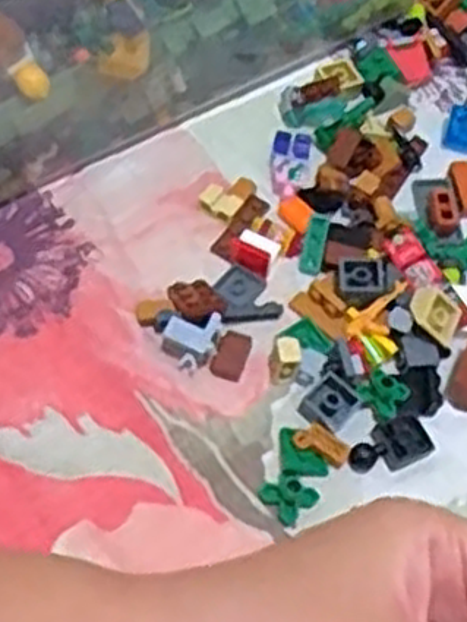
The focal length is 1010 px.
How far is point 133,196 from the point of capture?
0.412 meters

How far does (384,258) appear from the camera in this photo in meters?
0.387

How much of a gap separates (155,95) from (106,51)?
37 millimetres

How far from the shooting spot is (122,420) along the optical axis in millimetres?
358

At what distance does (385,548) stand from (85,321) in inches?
6.25

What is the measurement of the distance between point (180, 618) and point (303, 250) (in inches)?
7.05

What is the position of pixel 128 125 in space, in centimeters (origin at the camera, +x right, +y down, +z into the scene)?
(-4.4, -7.8, 41.6)

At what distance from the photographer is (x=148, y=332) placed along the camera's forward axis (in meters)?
0.375

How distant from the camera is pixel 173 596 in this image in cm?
25.6

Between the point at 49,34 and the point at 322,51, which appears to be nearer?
the point at 49,34

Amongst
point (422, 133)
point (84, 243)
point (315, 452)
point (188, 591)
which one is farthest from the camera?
point (422, 133)

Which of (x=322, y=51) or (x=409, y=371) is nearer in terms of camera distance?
(x=409, y=371)

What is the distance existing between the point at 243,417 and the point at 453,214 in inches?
4.83

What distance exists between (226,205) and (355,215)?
52 millimetres

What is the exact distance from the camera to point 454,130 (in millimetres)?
432

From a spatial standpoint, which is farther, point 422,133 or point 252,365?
point 422,133

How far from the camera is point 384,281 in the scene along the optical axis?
37.9 centimetres

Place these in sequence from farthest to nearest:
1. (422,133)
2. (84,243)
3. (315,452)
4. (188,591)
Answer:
(422,133)
(84,243)
(315,452)
(188,591)

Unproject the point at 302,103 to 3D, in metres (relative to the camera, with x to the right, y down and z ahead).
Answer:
(0.029, -0.089, 0.426)

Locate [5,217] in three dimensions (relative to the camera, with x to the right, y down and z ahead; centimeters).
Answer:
(-9.4, -3.9, 40.9)

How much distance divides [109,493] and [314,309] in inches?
4.06

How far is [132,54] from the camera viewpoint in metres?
0.387

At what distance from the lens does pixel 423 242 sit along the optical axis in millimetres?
392
